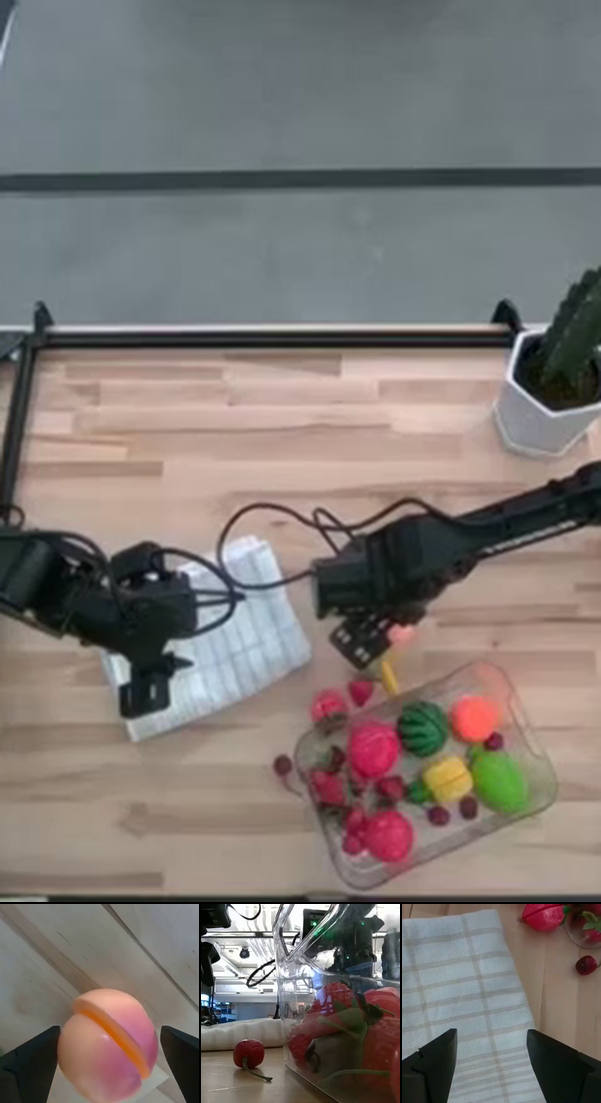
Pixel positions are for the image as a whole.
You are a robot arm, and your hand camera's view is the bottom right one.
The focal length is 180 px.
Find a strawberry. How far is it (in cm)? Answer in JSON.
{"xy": [544, 915], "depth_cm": 20.3}
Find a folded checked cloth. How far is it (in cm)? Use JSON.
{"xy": [431, 992], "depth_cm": 18.0}
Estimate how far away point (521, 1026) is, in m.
0.188
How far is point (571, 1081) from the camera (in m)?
0.065
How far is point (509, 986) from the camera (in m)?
0.189
